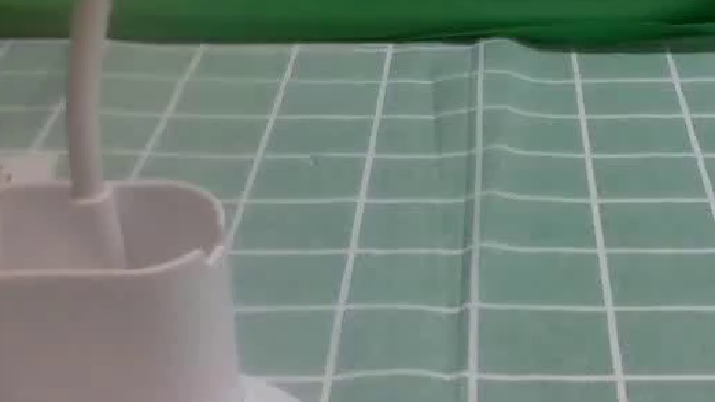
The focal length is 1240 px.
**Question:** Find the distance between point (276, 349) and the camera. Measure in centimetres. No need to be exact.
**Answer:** Approx. 43 centimetres

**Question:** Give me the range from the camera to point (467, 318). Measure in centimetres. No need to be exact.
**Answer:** Approx. 44 centimetres

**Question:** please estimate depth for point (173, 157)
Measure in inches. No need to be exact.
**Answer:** Approx. 22 inches

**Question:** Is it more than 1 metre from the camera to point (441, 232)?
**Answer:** No

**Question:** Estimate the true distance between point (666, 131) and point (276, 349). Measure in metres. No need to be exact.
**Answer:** Approx. 0.22 metres

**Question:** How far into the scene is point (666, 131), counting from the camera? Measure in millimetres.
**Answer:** Approx. 553 millimetres

